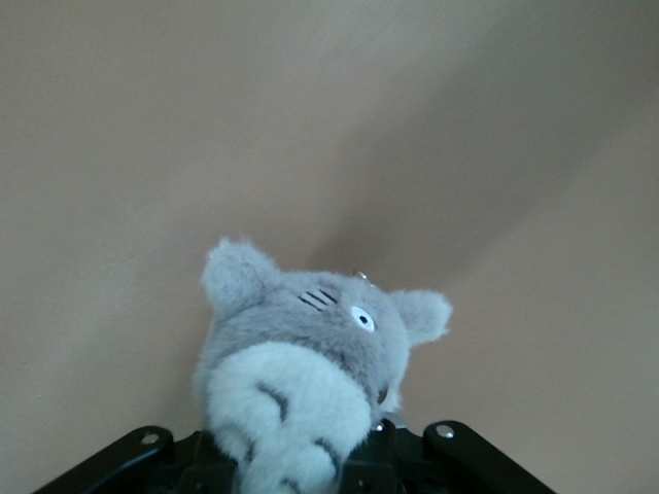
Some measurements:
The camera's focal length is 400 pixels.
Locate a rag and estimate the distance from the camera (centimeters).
not found
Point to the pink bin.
not visible
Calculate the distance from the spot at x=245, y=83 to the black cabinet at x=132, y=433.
black cabinet not visible
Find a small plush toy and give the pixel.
x=310, y=360
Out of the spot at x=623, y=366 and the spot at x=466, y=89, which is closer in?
the spot at x=466, y=89
